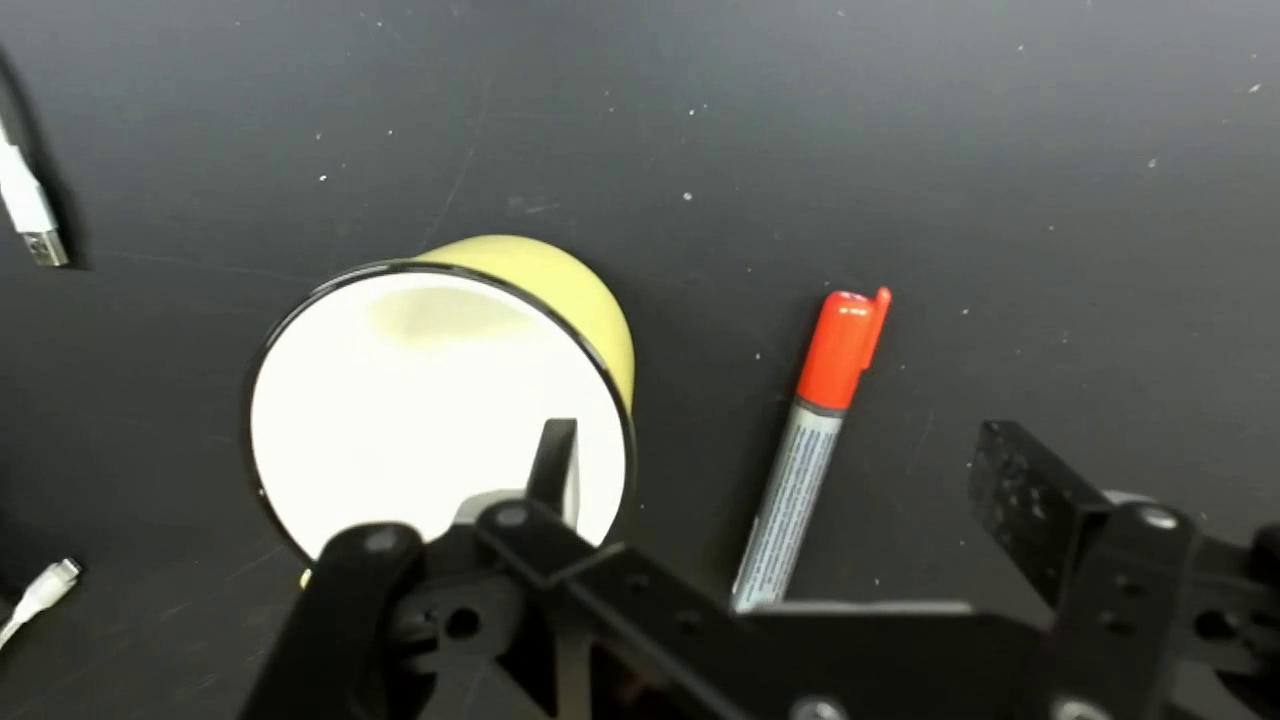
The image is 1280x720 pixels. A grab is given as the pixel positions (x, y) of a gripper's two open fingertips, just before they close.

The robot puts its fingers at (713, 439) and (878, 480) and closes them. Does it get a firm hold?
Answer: Yes

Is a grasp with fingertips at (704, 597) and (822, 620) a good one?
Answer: No

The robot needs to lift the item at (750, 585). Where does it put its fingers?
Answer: [[746, 435], [853, 460]]

